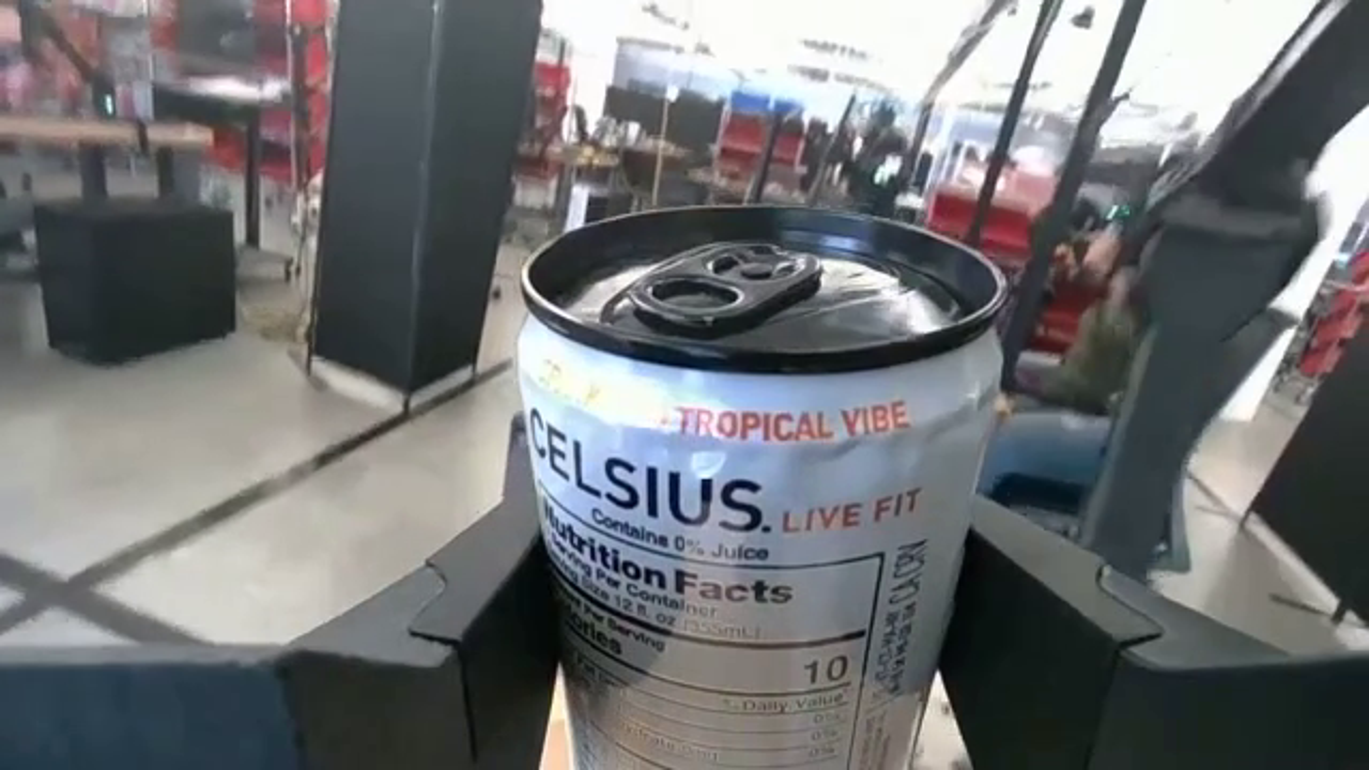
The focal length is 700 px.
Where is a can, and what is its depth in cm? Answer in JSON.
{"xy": [762, 360], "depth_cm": 5.9}
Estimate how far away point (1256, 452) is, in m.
3.66
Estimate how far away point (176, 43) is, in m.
3.21
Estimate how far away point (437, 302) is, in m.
2.69
